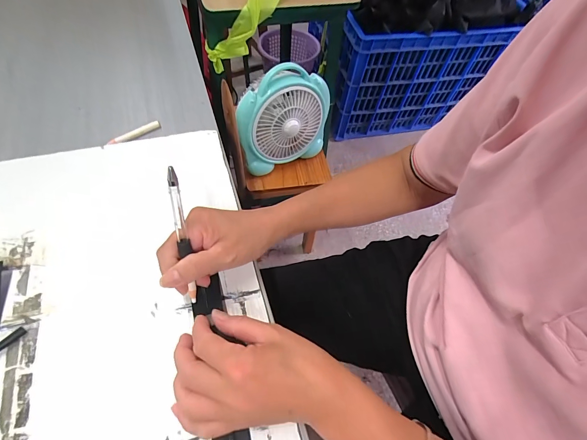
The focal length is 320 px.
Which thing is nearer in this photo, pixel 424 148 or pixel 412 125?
pixel 424 148

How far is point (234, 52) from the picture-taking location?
685 millimetres

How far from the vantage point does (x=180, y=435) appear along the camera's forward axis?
0.27 meters

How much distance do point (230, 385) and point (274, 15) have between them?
27.21 inches

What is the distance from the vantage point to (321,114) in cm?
77.4

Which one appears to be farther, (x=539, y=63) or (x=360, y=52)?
(x=360, y=52)

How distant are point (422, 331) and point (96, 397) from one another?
0.33 metres

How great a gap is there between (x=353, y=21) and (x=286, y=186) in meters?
0.65

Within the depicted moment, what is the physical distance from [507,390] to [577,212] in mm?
153

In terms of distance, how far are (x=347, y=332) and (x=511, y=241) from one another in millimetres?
316

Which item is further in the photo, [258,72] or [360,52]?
[258,72]

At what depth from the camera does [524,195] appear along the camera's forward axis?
0.768ft

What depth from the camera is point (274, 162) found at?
0.80 meters

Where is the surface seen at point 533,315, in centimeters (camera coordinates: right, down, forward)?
(18.0, 7.2, 23.9)

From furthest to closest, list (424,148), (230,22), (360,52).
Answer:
(360,52) → (230,22) → (424,148)

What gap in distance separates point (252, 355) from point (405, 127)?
1.52 m

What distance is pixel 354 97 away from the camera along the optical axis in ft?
4.28

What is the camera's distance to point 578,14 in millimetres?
197

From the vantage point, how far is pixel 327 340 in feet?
1.67

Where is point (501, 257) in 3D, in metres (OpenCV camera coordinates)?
(0.168, 0.030, 0.258)

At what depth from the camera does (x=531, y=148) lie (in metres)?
0.22

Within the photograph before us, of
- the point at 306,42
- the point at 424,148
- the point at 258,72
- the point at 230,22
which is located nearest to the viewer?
the point at 424,148

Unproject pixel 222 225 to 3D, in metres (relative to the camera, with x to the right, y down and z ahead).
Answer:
(-0.068, 0.006, 0.303)
